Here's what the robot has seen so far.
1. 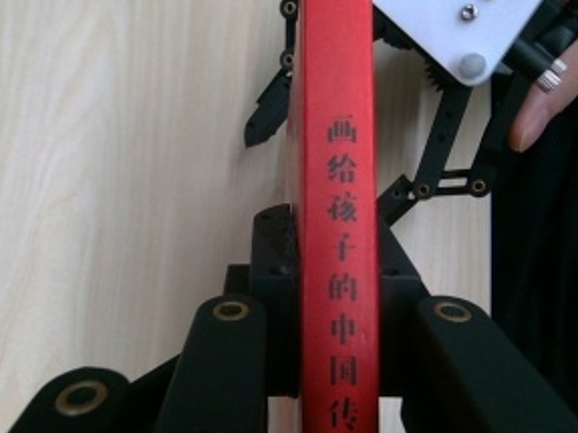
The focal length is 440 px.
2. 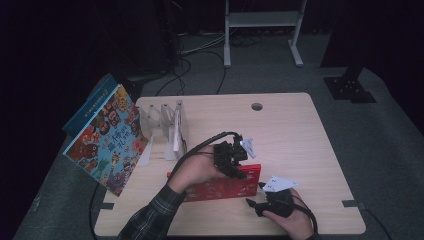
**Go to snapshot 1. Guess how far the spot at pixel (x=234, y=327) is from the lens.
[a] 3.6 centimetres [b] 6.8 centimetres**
[b]

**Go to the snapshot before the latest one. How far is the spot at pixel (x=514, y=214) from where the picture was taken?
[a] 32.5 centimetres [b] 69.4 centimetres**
[a]

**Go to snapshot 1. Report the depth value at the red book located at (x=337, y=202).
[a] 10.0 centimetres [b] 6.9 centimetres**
[b]

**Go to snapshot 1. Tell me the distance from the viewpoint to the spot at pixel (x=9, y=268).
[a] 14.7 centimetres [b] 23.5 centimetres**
[b]

